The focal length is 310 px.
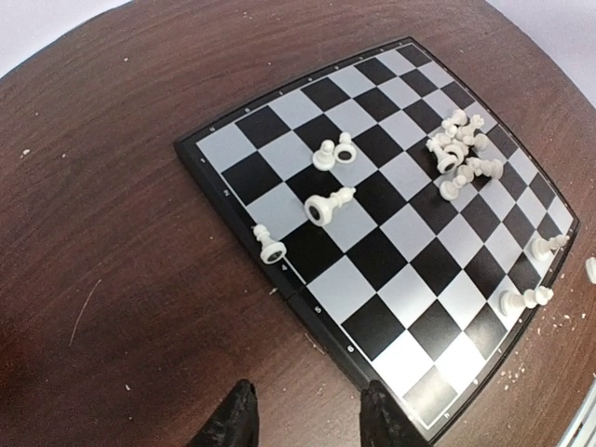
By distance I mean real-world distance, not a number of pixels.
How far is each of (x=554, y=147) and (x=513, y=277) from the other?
0.723 ft

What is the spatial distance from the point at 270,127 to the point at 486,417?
0.282 m

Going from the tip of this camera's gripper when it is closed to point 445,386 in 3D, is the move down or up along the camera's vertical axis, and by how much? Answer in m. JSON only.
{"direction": "down", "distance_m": 0.050}

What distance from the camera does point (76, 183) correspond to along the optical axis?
20.8 centimetres

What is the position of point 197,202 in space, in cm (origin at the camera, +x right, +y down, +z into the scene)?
(-7.8, -2.2, 21.7)

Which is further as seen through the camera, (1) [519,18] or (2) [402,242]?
(1) [519,18]

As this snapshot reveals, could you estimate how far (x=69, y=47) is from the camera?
0.852 feet

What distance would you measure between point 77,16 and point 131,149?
0.286 metres

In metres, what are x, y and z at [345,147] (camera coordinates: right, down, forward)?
(0.027, -0.059, 0.210)

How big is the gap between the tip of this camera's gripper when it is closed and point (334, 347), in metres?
0.091

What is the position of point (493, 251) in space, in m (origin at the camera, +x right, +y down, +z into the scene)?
(0.146, 0.015, 0.216)

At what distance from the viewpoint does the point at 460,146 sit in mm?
235

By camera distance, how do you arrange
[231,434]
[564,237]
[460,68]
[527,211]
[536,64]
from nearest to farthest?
1. [231,434]
2. [564,237]
3. [527,211]
4. [460,68]
5. [536,64]

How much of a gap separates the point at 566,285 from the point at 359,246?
23.1 cm

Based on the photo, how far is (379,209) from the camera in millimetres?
214

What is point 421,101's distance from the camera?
0.257 meters

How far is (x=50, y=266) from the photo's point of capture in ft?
0.606

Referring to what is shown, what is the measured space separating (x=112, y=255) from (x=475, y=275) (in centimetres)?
26.5

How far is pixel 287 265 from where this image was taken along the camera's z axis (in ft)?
0.635

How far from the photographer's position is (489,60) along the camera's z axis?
0.334 meters

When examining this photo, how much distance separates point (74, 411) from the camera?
0.155m

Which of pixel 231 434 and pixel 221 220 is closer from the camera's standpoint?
pixel 231 434

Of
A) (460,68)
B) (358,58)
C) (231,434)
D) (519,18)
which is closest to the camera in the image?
(231,434)

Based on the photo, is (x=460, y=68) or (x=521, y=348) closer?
(x=521, y=348)

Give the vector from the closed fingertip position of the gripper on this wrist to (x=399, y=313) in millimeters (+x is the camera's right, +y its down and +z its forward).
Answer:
(59, -1, 99)

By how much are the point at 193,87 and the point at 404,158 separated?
0.195m

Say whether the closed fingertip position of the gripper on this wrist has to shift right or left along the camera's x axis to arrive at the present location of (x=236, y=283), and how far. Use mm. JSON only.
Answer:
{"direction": "left", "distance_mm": 47}
